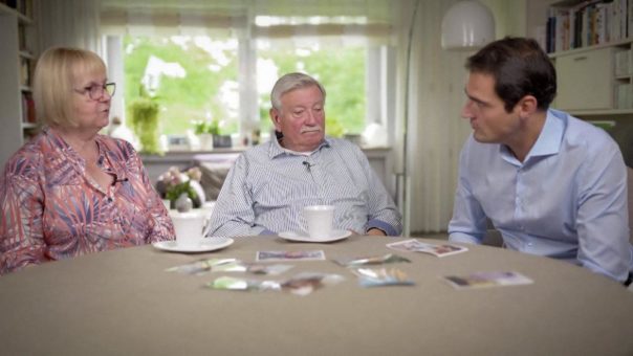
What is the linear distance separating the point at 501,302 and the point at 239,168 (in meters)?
1.37

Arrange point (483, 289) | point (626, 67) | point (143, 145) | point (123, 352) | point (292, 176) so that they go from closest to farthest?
point (123, 352)
point (483, 289)
point (292, 176)
point (626, 67)
point (143, 145)

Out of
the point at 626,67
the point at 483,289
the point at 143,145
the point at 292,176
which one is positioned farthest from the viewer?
the point at 143,145

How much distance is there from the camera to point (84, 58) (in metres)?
1.81

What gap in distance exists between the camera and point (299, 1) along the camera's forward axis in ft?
18.6

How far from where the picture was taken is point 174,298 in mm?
966

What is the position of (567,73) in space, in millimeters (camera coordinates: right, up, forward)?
(1848, 768, 4457)

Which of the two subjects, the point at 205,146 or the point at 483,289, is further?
the point at 205,146

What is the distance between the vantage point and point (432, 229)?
600cm

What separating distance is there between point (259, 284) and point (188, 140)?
4948 millimetres

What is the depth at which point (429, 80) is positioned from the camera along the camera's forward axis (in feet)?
19.2

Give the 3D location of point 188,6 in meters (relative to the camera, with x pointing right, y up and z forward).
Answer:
(-1.18, 1.58, 5.57)

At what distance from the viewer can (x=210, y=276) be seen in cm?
111

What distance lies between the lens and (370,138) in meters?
6.01

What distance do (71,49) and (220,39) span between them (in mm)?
4127

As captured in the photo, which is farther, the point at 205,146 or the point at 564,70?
the point at 205,146

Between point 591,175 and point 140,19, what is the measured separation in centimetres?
481

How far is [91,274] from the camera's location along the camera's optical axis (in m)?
1.13

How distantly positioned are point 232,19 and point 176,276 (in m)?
4.85

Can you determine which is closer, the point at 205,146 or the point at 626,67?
the point at 626,67

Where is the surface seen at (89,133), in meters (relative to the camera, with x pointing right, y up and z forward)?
(-0.70, 0.14, 1.86)

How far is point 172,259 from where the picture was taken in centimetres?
127

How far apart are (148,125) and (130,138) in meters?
0.21
